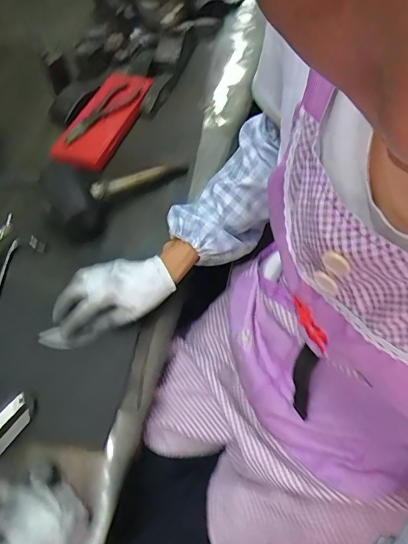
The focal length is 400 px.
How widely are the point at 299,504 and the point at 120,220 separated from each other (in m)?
0.455

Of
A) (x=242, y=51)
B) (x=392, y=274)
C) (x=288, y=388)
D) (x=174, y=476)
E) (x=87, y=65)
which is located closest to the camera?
(x=392, y=274)

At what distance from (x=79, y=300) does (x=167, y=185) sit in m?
0.273

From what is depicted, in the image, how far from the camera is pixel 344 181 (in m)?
0.271

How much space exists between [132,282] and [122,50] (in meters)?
0.673

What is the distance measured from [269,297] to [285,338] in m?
0.049

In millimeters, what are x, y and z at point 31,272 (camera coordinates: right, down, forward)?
(-254, 0, 590)

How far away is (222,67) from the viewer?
105.4 centimetres

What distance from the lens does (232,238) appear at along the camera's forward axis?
49.8cm

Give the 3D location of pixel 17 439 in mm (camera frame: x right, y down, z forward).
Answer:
(-202, 182, 434)

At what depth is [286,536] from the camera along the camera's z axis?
432 millimetres

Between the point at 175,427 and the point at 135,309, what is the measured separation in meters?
0.161

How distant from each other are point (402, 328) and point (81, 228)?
0.463 metres

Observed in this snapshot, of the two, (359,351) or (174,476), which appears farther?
(174,476)

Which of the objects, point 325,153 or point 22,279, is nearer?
point 325,153

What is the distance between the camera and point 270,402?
43.9 cm

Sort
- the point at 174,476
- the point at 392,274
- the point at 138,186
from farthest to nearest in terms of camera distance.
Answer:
the point at 138,186 → the point at 174,476 → the point at 392,274

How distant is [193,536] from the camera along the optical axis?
52.1 cm

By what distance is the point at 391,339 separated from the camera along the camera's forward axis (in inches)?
10.50

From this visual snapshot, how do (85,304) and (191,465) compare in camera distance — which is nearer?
(85,304)

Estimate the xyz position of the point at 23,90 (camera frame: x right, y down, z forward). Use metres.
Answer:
(-0.457, -0.460, 1.014)

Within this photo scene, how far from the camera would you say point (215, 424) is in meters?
0.514

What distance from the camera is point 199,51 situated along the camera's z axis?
102.1 cm
